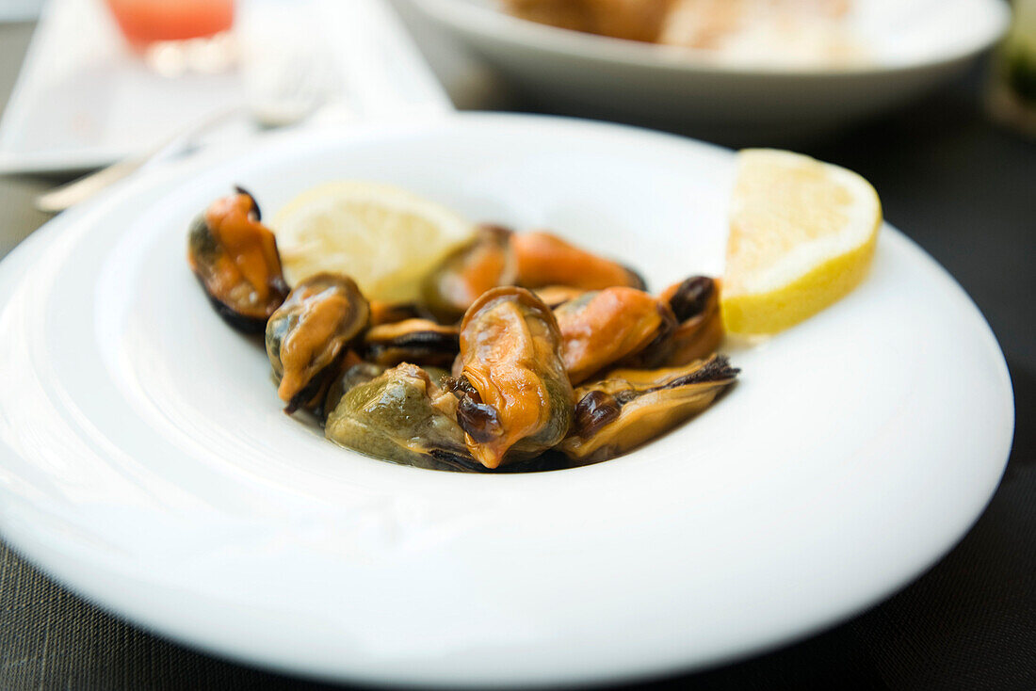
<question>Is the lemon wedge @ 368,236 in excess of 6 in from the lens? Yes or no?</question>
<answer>yes</answer>
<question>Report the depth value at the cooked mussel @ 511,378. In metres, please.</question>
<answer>around 0.250 m</answer>
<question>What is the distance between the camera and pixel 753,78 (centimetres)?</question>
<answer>around 41.5 cm</answer>
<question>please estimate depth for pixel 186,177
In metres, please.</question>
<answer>around 0.320 m</answer>
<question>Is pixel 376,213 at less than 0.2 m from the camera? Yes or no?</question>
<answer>no</answer>
